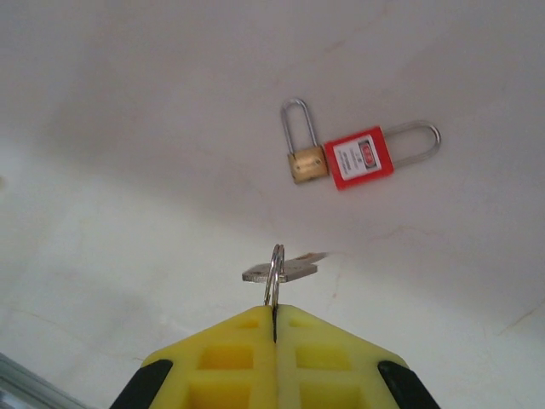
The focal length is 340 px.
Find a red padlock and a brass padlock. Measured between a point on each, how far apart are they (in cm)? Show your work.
Red padlock: at (358, 157), depth ≈ 25.8 cm
Brass padlock: at (307, 162), depth ≈ 27.6 cm
Difference in the image plane ≈ 3.8 cm
Depth difference = 27.6 - 25.8 = 1.8 cm
Straight-line distance = √(difference in the image plane² + depth difference²) = √(3.8² + 1.8²) = 4.2 cm
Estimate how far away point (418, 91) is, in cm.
27.0
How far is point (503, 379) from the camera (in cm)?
24.3
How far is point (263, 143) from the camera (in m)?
0.298
